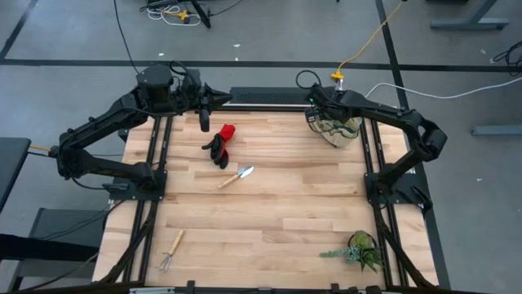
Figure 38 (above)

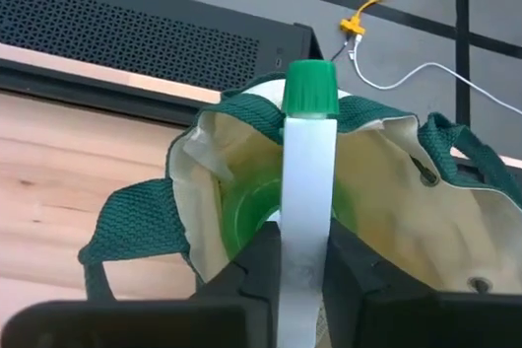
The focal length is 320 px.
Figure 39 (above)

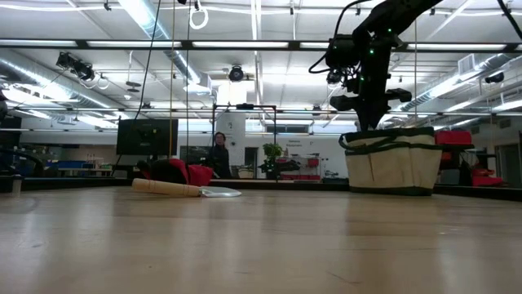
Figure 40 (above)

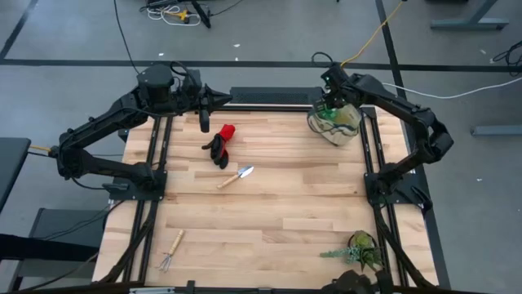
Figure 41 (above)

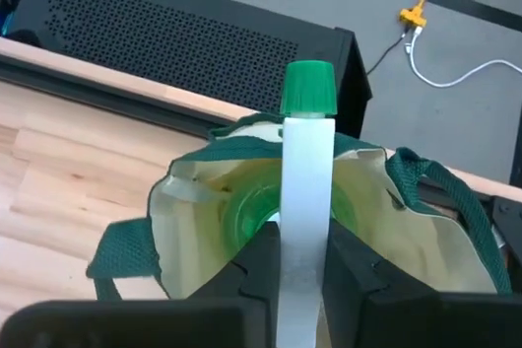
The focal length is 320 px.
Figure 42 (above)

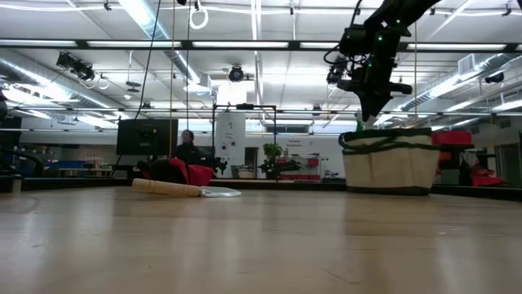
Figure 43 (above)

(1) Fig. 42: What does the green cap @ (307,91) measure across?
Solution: 0.6in
